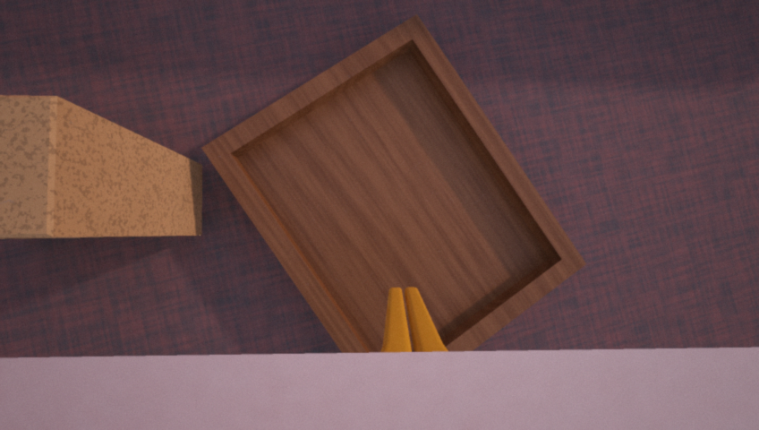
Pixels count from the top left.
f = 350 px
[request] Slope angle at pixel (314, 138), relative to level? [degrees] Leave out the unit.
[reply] 0
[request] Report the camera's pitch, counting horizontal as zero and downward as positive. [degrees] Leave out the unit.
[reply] 84
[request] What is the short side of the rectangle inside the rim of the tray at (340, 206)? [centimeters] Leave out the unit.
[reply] 9.3
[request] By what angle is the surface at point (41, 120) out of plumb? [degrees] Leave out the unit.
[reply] 90
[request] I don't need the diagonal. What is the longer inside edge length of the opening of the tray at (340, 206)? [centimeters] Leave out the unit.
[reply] 11.8
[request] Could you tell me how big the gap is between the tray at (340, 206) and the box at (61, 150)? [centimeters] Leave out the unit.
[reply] 0.7
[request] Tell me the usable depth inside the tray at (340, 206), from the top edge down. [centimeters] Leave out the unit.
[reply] 0.9
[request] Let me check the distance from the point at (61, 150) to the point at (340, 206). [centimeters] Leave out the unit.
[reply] 9.5
